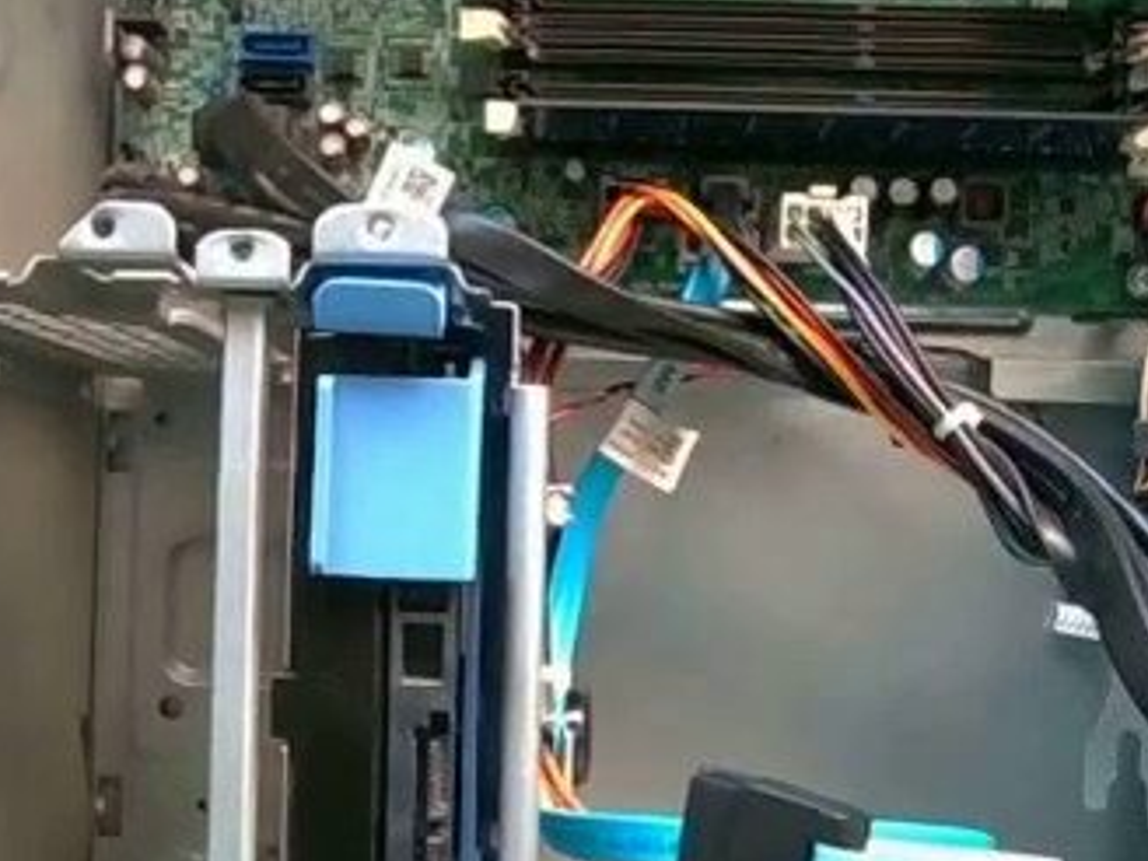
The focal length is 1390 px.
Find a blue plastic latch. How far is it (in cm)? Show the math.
Pixel: (393, 439)
Endpoints: (393, 577), (399, 378)
Apparent span = √((399 - 393)² + (577 - 378)²) = 199 px
True span ≈ 2.6 cm
Distance = focal length × true span / apparent span = 1390 × 2.6 / 199 = 18.2 cm
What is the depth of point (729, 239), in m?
0.273
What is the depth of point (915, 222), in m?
0.316
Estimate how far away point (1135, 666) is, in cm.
21.9
